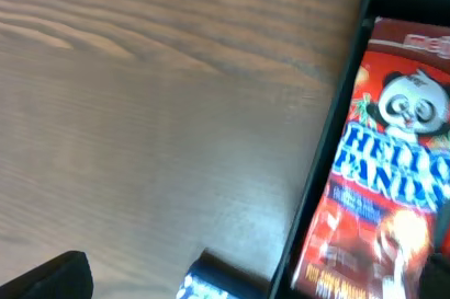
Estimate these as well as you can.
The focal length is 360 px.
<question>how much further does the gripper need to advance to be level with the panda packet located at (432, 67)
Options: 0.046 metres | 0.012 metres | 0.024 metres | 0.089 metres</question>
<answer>0.089 metres</answer>
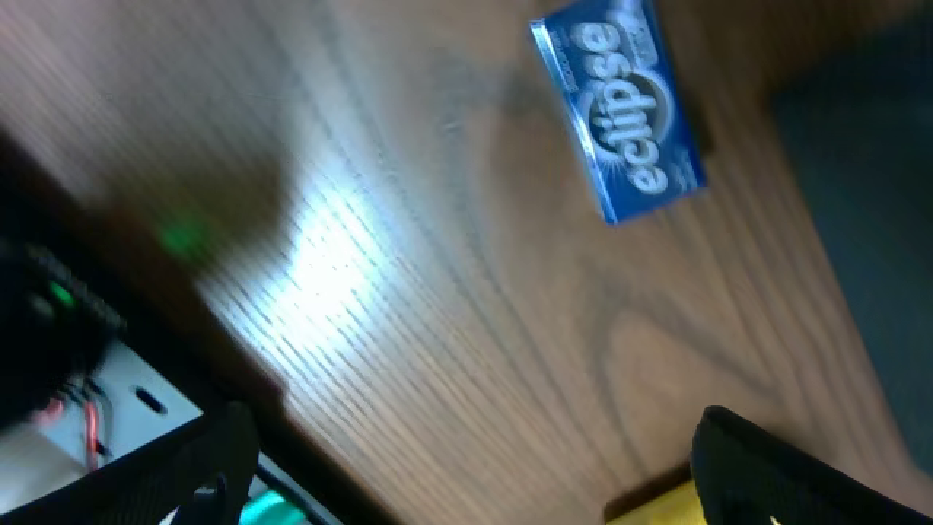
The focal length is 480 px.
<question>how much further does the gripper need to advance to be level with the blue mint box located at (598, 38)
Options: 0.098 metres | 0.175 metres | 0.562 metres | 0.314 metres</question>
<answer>0.098 metres</answer>
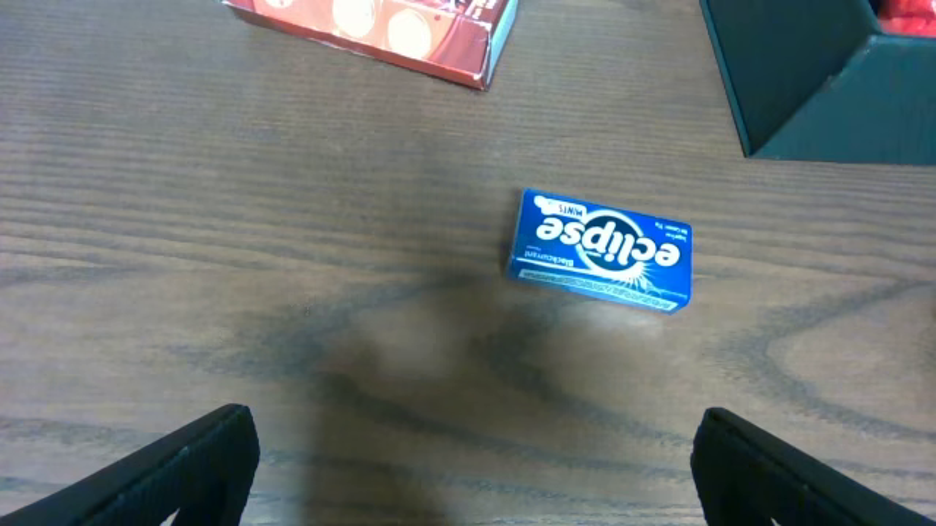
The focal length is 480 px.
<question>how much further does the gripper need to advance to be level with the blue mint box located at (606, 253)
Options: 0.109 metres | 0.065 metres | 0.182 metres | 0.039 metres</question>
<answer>0.109 metres</answer>
